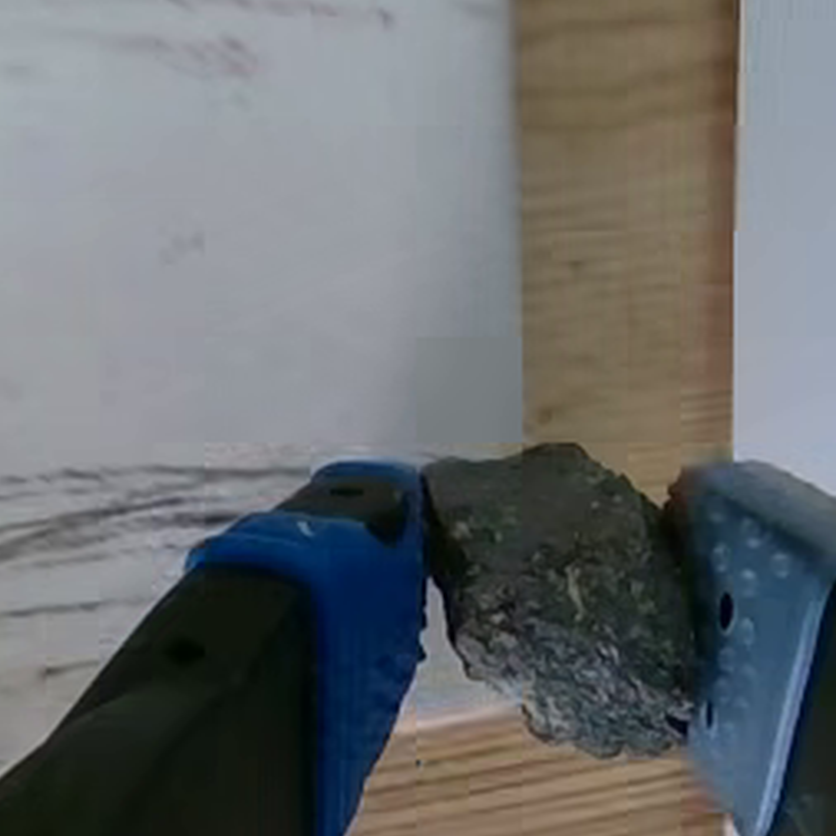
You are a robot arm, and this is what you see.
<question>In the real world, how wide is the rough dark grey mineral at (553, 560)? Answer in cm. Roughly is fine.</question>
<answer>2cm</answer>
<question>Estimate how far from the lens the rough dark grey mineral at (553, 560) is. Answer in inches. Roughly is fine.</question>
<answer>5in</answer>
